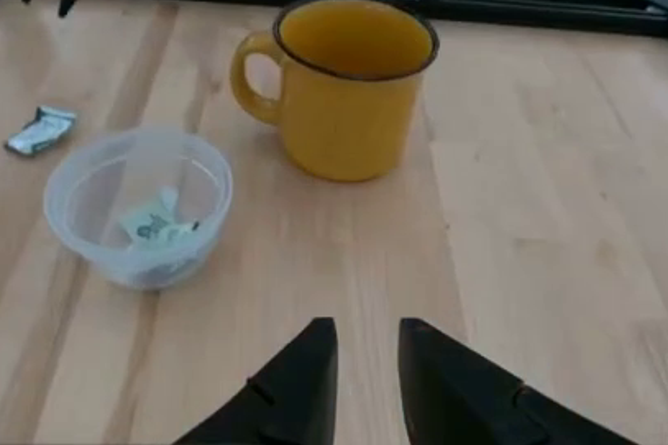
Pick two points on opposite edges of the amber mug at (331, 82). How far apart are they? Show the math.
Actual size ≈ 13.2 cm
Edge pixels: (237, 51), (413, 110)
Size in the image = √((413 - 237)² + (110 - 51)²) = 186 px
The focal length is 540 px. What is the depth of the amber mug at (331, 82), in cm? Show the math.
Depth = focal length × actual size / size in the image = 540 × 13.2 / 186 = 38.3 cm
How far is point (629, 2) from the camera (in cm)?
59.6
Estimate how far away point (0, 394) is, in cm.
27.8
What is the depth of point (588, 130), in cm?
46.2
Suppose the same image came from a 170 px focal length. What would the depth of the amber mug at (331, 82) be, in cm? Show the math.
Depth = focal length × actual size / size in the image = 170 × 13.2 / 186 = 12.1 cm
